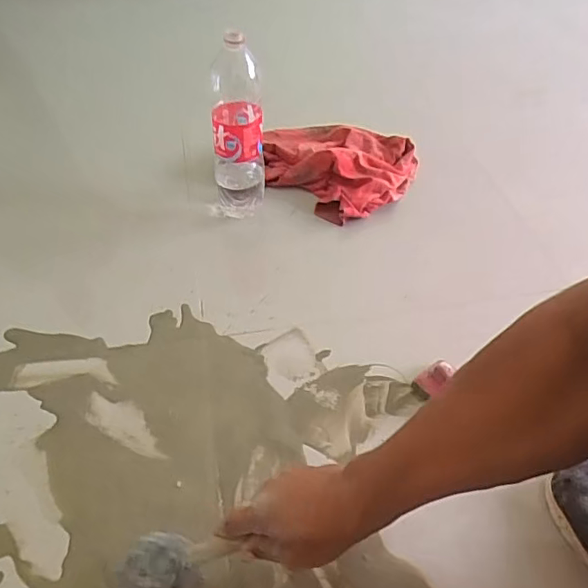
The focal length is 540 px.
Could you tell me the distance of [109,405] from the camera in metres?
0.712

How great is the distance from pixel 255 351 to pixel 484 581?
0.397m

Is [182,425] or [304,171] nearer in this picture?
[182,425]

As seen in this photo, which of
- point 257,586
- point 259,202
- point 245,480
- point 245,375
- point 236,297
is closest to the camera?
point 257,586

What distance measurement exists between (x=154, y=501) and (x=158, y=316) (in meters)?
0.283

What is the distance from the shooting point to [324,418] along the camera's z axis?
2.325ft

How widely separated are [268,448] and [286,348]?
156 mm

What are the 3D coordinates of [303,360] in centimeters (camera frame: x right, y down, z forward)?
(1.3, 9.4, 76.8)

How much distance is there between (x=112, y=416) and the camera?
70.1cm

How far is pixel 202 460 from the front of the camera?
66.7 cm

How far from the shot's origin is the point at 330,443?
68.4 centimetres

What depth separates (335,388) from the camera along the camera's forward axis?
73.9cm

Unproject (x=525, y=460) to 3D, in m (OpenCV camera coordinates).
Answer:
(0.164, 0.118, 0.384)

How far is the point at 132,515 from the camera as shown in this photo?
24.40 inches

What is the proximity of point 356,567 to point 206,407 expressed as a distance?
267mm

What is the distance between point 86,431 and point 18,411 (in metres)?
0.094

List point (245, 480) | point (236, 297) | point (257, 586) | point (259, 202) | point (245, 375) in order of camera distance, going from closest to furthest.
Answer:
1. point (257, 586)
2. point (245, 480)
3. point (245, 375)
4. point (236, 297)
5. point (259, 202)

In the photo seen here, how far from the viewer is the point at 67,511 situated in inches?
24.33

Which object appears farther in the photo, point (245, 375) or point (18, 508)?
point (245, 375)

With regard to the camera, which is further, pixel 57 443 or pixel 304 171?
pixel 304 171

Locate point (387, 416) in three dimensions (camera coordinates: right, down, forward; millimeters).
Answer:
(123, 162, 715)

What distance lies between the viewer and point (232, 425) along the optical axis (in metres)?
0.699

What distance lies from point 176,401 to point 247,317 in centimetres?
17.3
